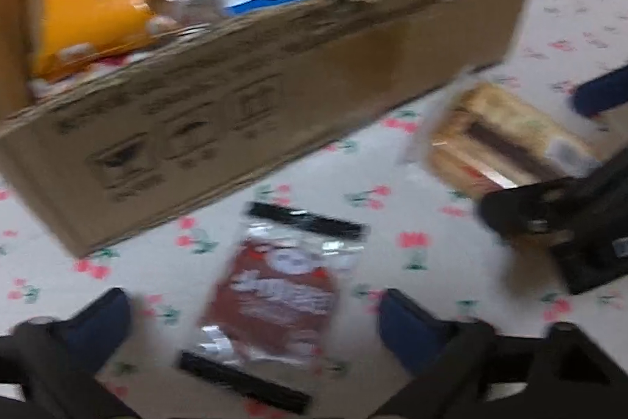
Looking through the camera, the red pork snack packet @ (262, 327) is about 0.155 meters away.
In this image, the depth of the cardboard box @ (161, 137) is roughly 0.145 meters.
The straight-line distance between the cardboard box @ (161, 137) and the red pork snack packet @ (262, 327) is 0.074 meters.
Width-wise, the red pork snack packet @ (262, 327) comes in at 0.044 meters.
